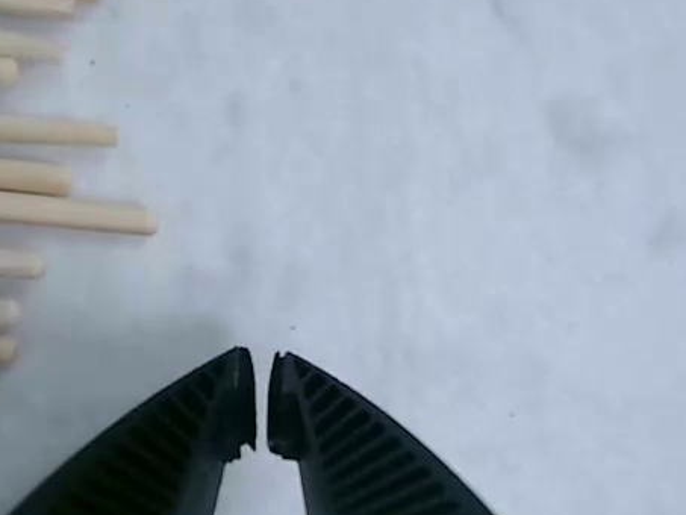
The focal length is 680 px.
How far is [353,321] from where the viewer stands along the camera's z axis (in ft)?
0.512

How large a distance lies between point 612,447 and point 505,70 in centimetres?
9.7

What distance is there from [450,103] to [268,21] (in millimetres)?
46

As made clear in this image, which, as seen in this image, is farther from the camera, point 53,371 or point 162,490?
point 53,371

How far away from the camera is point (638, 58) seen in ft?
0.598

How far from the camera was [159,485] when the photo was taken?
0.094m

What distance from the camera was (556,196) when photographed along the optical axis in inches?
6.82

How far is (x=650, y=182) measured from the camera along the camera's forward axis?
0.182m

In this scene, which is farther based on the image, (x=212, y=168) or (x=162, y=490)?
(x=212, y=168)

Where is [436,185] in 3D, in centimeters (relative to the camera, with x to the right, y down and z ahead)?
(2.2, -1.7, 16.4)

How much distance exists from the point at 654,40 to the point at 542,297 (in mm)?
73

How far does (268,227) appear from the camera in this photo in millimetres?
152

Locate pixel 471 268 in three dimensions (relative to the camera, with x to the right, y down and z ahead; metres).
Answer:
(0.031, 0.003, 0.166)

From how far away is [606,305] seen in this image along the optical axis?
17.6 cm

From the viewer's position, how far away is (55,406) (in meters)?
0.135

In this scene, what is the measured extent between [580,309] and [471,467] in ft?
0.157

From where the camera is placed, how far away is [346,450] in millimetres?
103

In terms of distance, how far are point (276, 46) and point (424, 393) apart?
0.087m

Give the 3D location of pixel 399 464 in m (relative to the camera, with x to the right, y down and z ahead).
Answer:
(0.008, 0.031, 0.100)

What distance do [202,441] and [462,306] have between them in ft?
0.263

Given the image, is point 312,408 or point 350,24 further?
point 350,24
